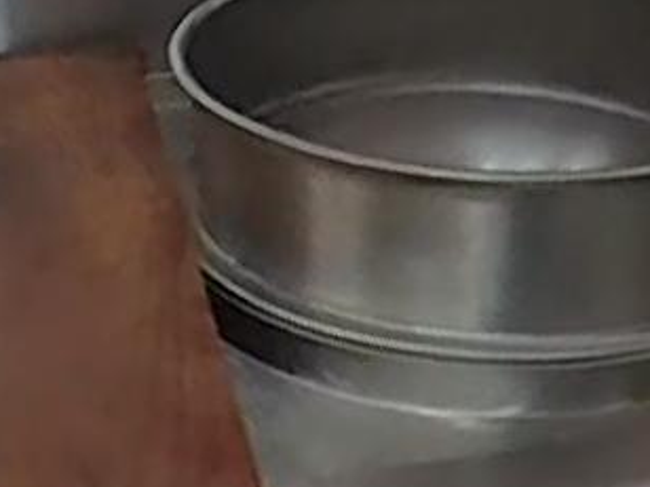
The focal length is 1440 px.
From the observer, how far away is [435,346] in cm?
116.0

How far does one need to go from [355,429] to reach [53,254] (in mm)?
291

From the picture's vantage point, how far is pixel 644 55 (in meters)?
1.577

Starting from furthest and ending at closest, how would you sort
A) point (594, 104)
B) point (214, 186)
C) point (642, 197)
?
point (594, 104), point (214, 186), point (642, 197)

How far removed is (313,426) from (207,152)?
37.8 cm

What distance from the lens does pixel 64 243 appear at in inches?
47.59

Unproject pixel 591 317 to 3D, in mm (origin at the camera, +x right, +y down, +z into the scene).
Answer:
(230, 64, 1233)

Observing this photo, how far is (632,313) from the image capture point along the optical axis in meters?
1.223

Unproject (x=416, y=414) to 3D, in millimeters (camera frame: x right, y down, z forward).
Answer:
(73, 136, 1147)

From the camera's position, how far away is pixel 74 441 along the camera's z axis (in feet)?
3.137

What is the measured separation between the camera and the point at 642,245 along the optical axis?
117.8 cm

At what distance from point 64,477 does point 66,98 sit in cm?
62.7

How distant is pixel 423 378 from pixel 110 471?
0.322 meters

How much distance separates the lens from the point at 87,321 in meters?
1.080

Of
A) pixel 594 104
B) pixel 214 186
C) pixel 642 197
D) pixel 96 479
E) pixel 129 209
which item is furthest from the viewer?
pixel 594 104

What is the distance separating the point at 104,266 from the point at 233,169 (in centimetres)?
26.1

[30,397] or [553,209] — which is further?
[553,209]

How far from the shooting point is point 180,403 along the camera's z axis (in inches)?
40.39

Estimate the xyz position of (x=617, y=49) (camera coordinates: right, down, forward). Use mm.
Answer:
(329, -218, 1604)

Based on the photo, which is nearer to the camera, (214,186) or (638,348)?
(638,348)

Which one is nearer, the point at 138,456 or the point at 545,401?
the point at 138,456

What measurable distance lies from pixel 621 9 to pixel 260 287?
574 mm

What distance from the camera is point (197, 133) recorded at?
1.405 meters
